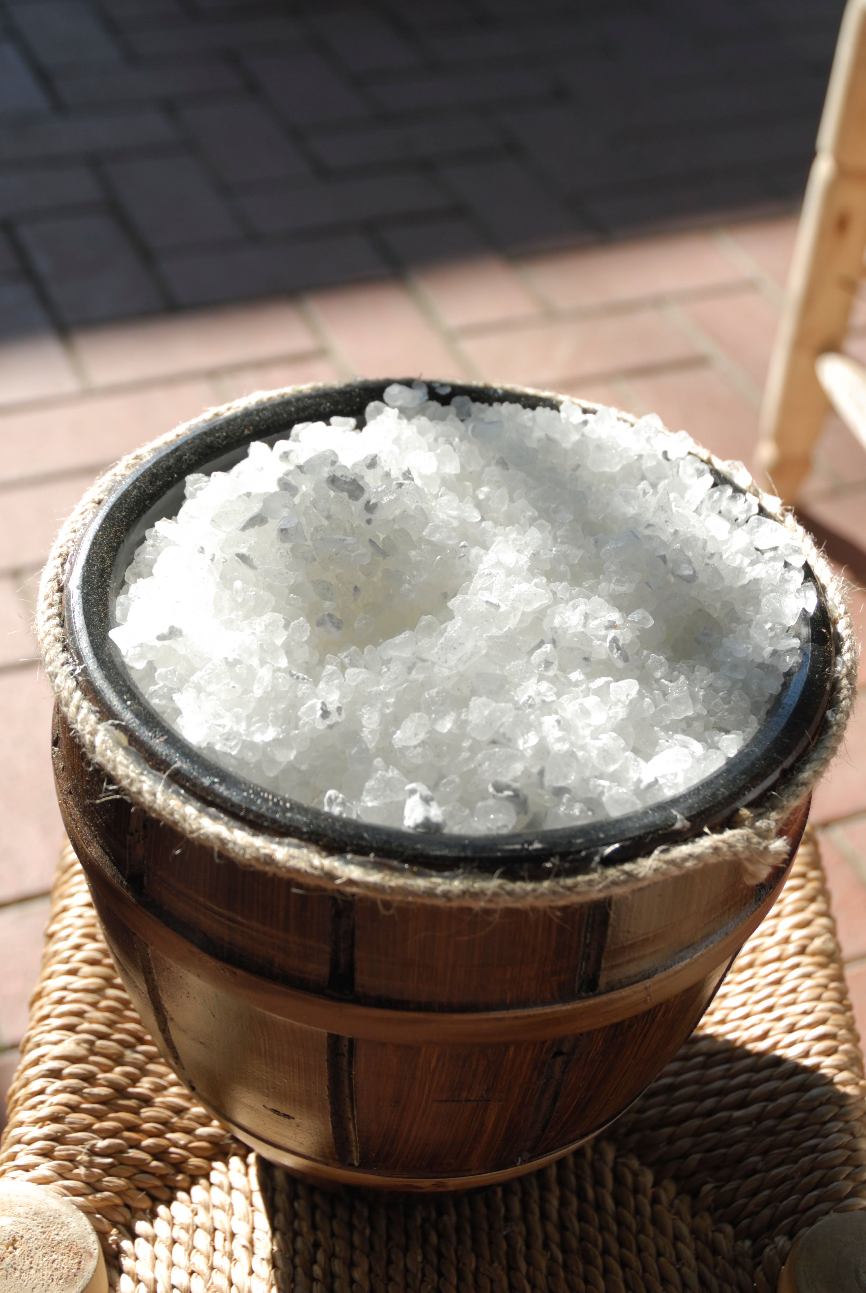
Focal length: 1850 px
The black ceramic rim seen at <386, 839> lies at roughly 20 inches from the camera.
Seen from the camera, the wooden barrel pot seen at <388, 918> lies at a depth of 21 inches.
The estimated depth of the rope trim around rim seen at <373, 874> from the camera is 20 inches.
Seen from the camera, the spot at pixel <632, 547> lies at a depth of 24 inches.
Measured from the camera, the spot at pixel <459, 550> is 24 inches away.
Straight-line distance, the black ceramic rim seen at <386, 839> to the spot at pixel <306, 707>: 2 inches.
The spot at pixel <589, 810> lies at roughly 21 inches from the camera.
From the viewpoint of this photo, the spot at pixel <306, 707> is 21 inches away.
